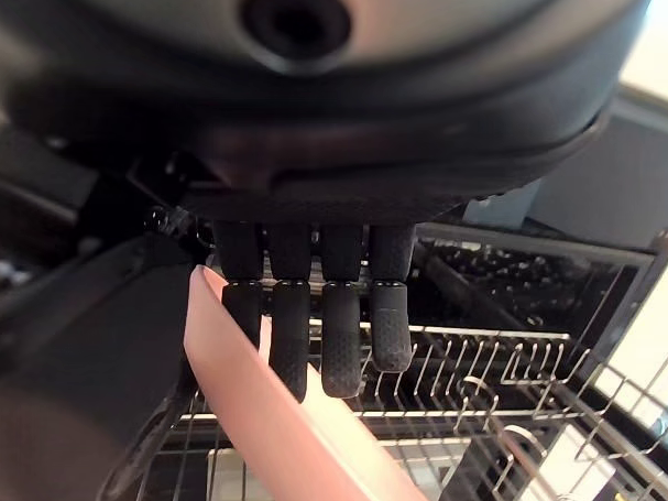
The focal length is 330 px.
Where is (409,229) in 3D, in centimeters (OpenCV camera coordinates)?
(2.8, -0.8, 12.3)

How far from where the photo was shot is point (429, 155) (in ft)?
0.19

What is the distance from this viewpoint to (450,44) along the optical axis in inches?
1.63

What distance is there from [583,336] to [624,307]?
56 mm

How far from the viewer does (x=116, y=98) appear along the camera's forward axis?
1.88 inches

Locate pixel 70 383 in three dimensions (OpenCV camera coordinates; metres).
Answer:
(-0.049, 0.025, 0.061)

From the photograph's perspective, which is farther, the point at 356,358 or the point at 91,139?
the point at 356,358

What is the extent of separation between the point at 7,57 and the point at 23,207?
21 mm

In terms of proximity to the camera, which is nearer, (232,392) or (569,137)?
(569,137)

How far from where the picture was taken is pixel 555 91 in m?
0.05

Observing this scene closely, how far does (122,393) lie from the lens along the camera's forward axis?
7.2 cm

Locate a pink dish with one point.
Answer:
(283,423)

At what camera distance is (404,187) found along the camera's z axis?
66 millimetres

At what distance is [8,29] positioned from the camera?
0.04m

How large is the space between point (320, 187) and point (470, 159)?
1.11 inches

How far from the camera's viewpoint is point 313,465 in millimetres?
88

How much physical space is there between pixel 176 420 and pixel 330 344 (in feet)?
0.18

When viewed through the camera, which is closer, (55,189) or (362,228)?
(55,189)
